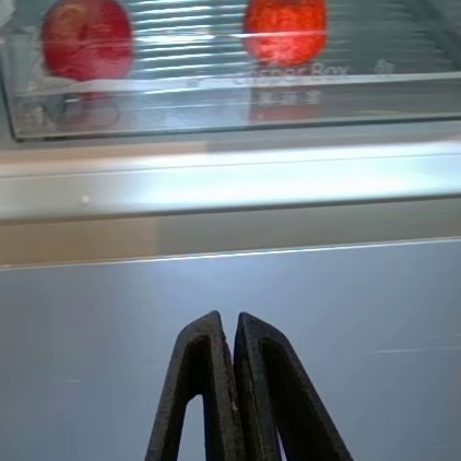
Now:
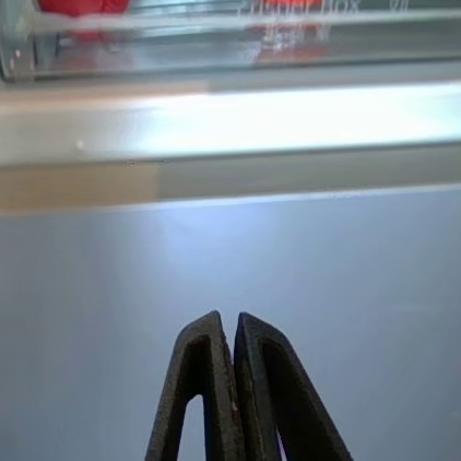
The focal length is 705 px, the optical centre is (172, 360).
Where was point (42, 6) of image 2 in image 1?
[50, 70]
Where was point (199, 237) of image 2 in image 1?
[198, 287]
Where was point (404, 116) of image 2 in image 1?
[390, 172]
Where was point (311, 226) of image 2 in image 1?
[303, 277]
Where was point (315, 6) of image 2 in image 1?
[306, 71]
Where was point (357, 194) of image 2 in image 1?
[346, 249]
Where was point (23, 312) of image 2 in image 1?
[32, 355]
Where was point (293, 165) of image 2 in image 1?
[286, 219]
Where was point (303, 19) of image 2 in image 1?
[295, 82]
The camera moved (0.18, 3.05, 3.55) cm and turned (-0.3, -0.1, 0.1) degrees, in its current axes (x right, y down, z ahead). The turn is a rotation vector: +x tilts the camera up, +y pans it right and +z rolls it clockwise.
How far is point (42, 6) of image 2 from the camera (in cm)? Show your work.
Match in image 1: (50, 70)
Lens distortion: small
With the camera's turn undone = (50, 70) rotated by (0.3, 0.1, -0.1) degrees = (50, 66)
Shift in y = 66 - 6 = 60 px
Pixels from centre = 66 - 360 = -294 px
Depth = (focal length · move down - pixels from centre · move ahead) / shift = (705 · 3.05 - (-294) · 3.55) / 60 = (2150.25 - (-1043.7)) / 60 = 3193.95 / 60 = 53.2 cm
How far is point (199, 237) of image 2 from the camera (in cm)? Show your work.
Match in image 1: (198, 287)
Lens distortion: small
With the camera's turn undone = (198, 287) rotated by (0.3, 0.1, -0.1) degrees = (199, 283)
Shift in y = 283 - 237 = 46 px
Pixels from centre = 283 - 360 = -77 px
Depth = (focal length · move down - pixels from centre · move ahead) / shift = (705 · 3.05 - (-77) · 3.55) / 46 = (2150.25 - (-273.35)) / 46 = 2423.6 / 46 = 52.7 cm
